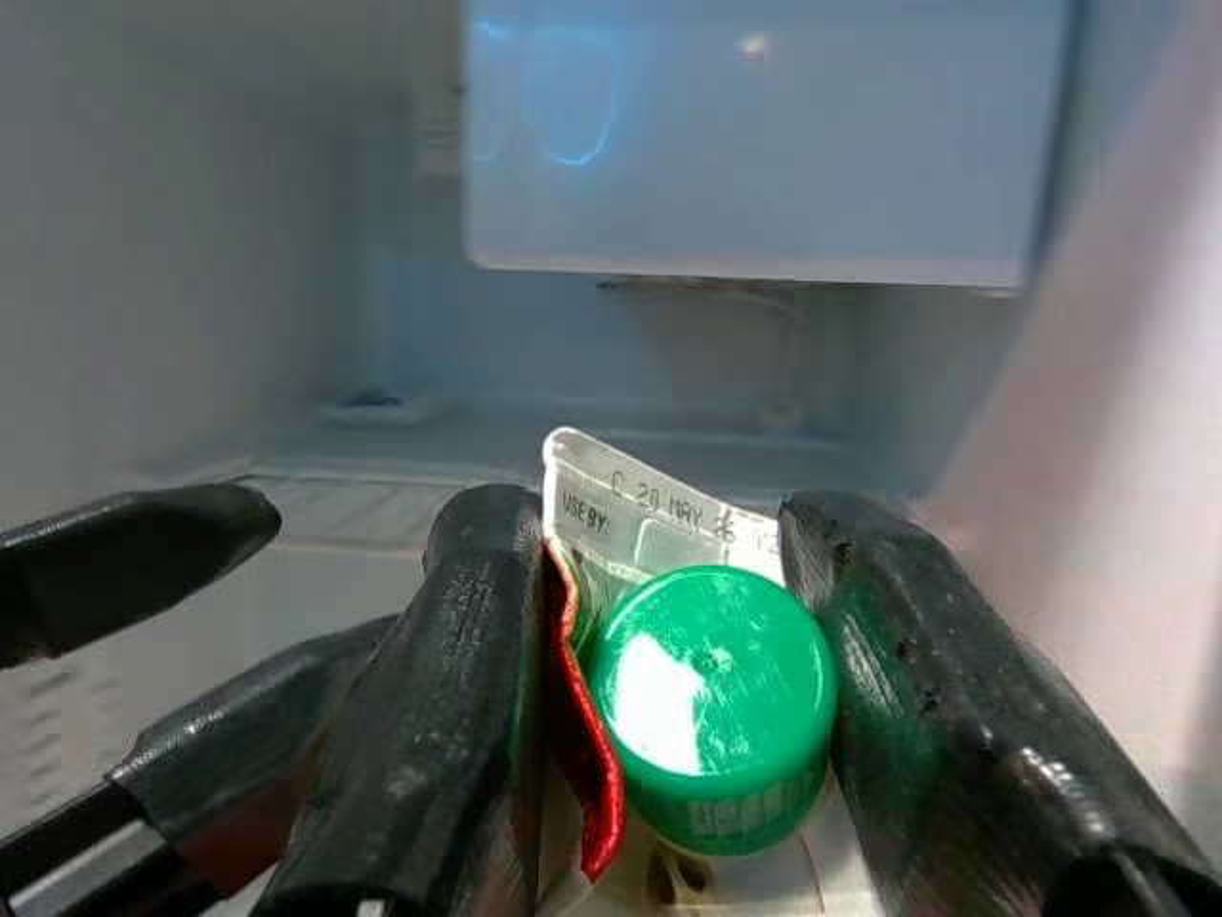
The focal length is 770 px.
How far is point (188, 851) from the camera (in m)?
0.10
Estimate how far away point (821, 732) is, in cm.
7.2
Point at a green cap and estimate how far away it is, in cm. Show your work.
Location: (711, 663)
Edges: (675, 572), (772, 844)
Span in pixels = sqrt((772 - 675)**2 + (844 - 572)**2) = 289 px
Physical span ~ 2.8 cm
Depth = focal length * physical span / span in pixels = 770 * 2.8 / 289 = 7.5 cm
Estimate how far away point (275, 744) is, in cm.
10.5
